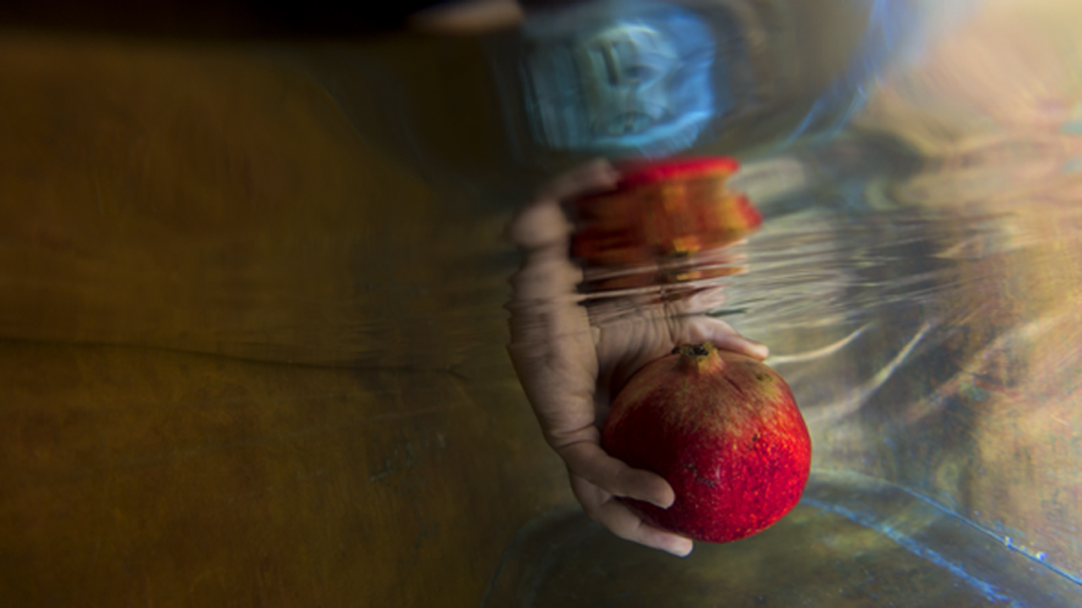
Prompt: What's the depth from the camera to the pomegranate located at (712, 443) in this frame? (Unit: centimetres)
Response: 28.0 centimetres

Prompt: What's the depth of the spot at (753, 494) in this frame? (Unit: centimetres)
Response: 28.3 centimetres

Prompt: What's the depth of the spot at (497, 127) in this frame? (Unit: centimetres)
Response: 14.0 centimetres

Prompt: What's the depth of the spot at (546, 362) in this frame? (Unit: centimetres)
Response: 36.8 centimetres

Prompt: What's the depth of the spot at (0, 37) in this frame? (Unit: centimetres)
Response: 11.7 centimetres

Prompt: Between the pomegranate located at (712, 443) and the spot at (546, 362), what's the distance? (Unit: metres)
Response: 0.115 metres

